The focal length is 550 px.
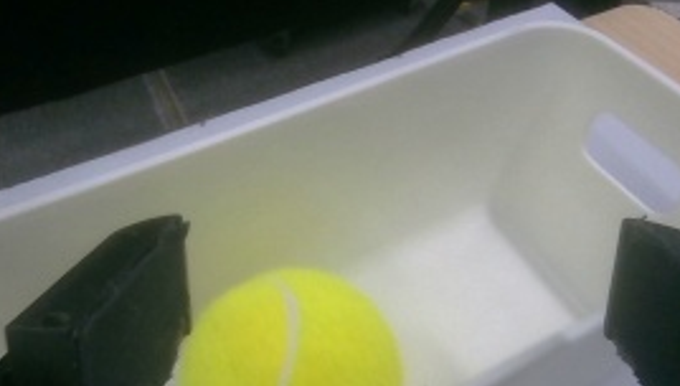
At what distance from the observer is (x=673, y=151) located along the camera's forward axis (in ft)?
0.564

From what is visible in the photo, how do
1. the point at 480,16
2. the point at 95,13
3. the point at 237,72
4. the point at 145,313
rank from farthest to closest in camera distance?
the point at 480,16 > the point at 237,72 > the point at 95,13 > the point at 145,313

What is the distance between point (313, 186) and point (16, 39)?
1023 mm

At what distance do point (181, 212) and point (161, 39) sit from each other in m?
1.058

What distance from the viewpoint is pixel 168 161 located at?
0.494 feet

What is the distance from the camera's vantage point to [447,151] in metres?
0.207

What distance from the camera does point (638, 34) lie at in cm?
39.3

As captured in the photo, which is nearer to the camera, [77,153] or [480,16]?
[77,153]

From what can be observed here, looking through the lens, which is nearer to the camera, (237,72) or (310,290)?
(310,290)

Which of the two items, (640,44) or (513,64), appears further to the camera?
(640,44)

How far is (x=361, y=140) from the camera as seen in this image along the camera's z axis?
18.1 cm

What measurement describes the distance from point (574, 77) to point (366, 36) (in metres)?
1.336

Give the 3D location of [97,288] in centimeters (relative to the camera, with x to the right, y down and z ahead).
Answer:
(-3.0, 1.2, 6.7)

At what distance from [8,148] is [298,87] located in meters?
0.659

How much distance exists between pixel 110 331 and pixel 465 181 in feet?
0.591

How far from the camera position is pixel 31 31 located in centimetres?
99.2

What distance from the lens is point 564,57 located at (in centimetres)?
19.2

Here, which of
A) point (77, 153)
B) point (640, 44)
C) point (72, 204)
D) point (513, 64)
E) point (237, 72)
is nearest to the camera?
point (72, 204)

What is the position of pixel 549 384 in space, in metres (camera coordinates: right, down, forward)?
(0.056, 0.051, 0.145)

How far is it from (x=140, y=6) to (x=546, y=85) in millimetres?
1012

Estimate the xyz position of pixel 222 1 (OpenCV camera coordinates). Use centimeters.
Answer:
(-23.8, -38.6, 112.5)

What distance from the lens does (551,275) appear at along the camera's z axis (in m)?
0.231

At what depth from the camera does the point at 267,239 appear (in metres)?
0.188
